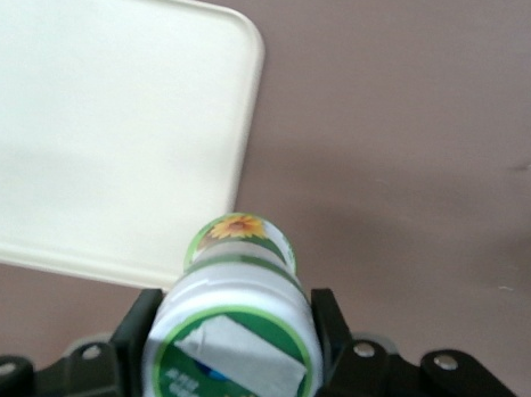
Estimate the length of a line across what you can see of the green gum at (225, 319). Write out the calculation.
Physical size ≈ 4.5 cm
Opposite edges: (155, 319), (312, 319)
Size in the image = 312 - 155 = 157 px
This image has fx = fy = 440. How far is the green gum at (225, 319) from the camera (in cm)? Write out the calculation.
Depth = focal length · physical size / size in the image = 440 · 4.5 / 157 = 12.6 cm
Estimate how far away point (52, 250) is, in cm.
41.8
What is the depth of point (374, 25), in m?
0.380
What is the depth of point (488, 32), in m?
0.384
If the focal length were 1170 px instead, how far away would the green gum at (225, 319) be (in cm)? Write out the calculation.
Depth = focal length · physical size / size in the image = 1170 · 4.5 / 157 = 33.5 cm
